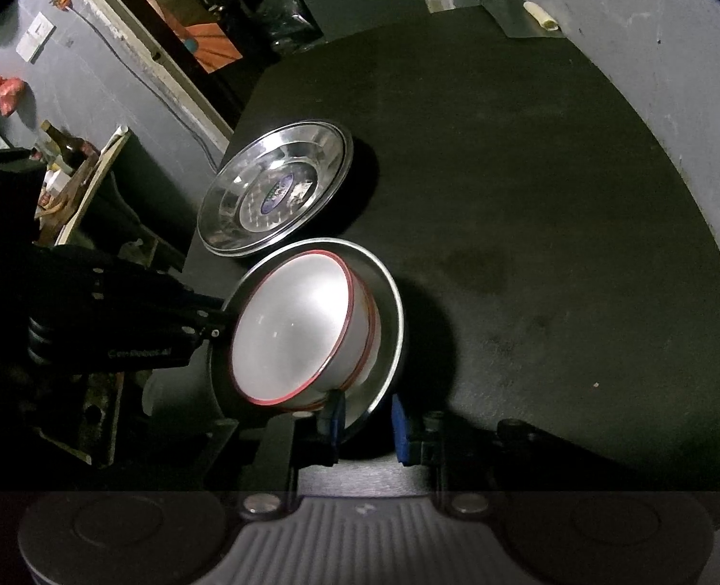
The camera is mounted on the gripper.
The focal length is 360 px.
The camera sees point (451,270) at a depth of 9.1 in.
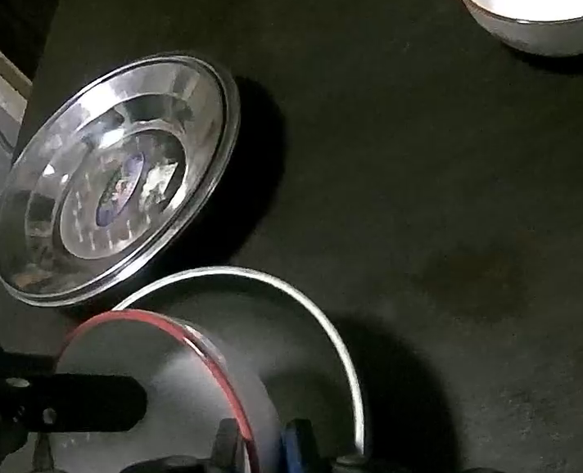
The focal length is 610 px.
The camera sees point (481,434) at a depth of 7.7 in.
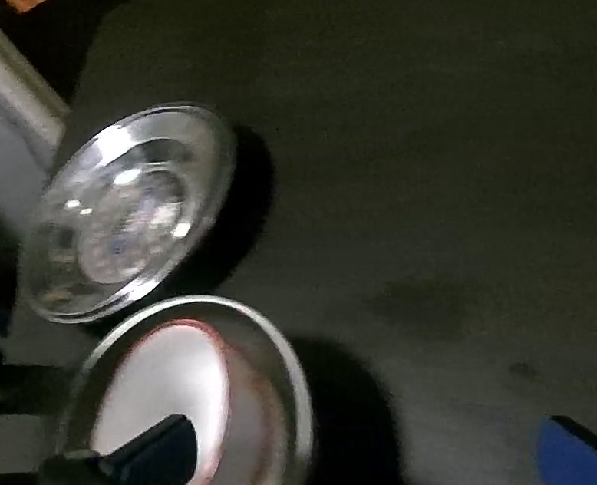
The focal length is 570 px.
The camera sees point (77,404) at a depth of 9.6 in.
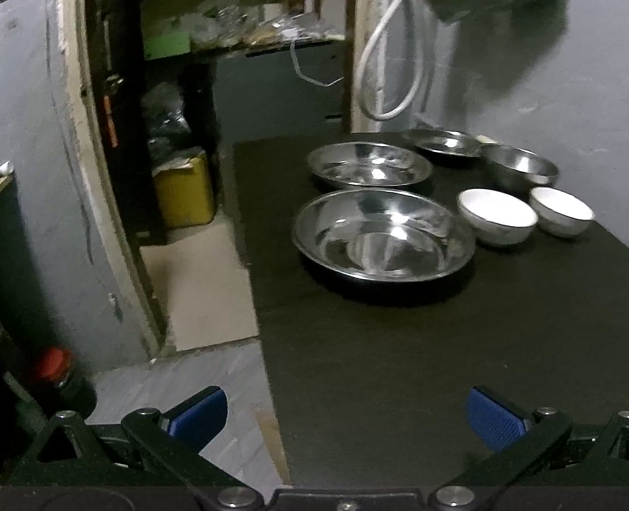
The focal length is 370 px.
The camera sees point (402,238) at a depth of 14.3 in.
